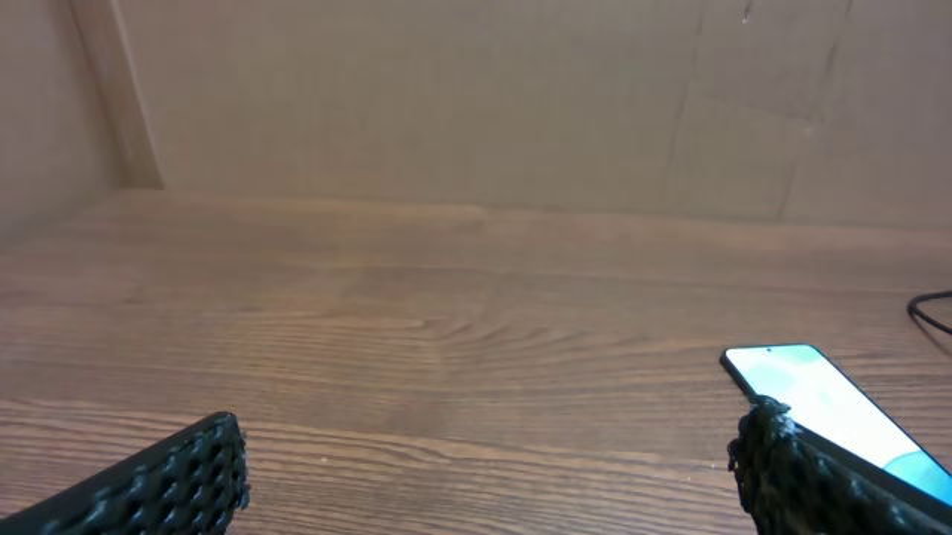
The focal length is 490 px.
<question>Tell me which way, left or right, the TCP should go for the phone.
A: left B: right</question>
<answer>B</answer>
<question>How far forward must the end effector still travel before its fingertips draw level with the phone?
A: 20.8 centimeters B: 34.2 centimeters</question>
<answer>A</answer>
